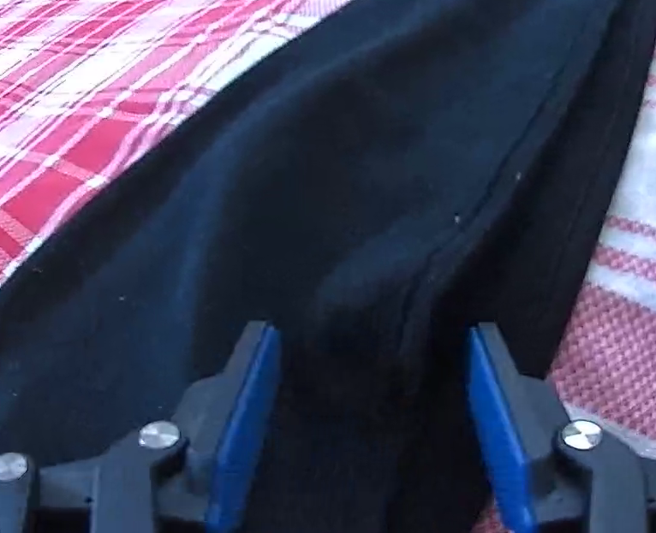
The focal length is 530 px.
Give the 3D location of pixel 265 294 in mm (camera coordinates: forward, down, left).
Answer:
(125, 7, 15)

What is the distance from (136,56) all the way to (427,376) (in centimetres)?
28.2

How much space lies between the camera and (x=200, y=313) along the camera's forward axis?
12.1 cm

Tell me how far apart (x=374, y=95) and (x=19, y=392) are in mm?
141

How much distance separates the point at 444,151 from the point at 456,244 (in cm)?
3.4

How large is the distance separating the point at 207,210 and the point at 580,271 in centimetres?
9.9

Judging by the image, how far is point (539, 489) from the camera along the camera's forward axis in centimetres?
6.9

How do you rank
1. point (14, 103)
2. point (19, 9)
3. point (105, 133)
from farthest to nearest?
point (19, 9) > point (14, 103) > point (105, 133)

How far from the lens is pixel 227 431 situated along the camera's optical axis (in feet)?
0.271

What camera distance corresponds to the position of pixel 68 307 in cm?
14.2

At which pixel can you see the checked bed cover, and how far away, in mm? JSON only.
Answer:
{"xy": [26, 97], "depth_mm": 310}

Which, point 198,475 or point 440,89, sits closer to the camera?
point 198,475

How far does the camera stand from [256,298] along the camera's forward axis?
124mm

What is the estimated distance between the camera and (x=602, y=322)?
12.0 cm

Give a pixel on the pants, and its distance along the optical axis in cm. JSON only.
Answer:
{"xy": [351, 166], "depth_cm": 14.4}

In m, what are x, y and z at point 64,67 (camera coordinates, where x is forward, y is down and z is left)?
(0.334, -0.141, 0.199)

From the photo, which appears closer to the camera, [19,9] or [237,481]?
[237,481]

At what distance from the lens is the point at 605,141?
0.141 metres

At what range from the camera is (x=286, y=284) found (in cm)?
12.6
